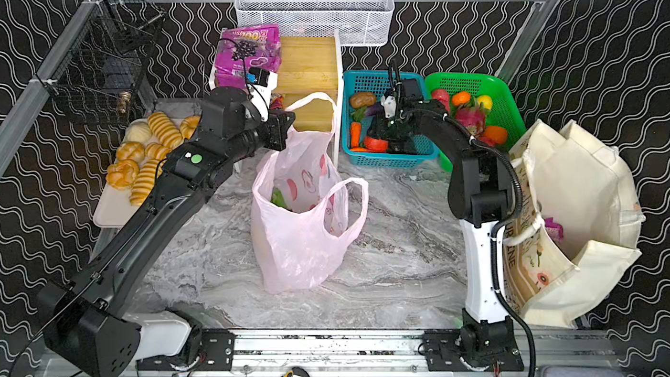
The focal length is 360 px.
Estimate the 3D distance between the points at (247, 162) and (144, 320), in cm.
57.1
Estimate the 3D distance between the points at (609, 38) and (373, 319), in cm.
80.7
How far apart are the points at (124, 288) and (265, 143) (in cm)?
30.4
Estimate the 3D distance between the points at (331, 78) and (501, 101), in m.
0.662
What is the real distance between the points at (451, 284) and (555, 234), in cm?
25.3
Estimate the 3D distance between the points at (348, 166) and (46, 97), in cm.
76.0
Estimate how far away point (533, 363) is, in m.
0.696
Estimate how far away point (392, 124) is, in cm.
94.3
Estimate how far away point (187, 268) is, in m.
0.872
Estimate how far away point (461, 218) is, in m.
0.648
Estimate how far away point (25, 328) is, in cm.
71.1
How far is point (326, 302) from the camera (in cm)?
83.3
